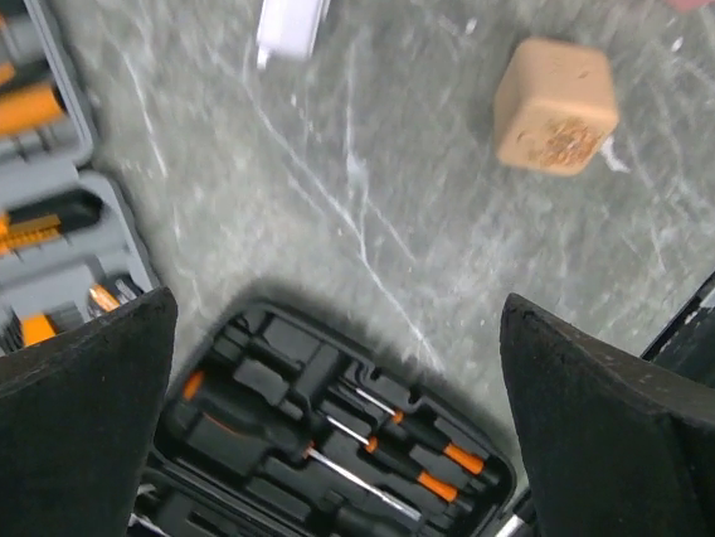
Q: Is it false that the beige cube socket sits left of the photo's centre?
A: Yes.
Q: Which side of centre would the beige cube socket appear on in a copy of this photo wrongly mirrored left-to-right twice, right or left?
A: Right.
